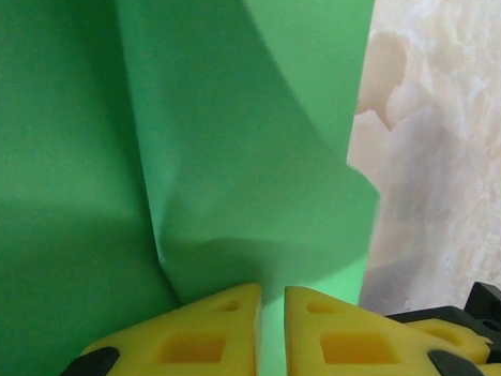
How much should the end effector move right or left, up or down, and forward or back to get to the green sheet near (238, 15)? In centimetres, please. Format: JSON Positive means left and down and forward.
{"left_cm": 0.6, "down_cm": -6.1, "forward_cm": 0.6}
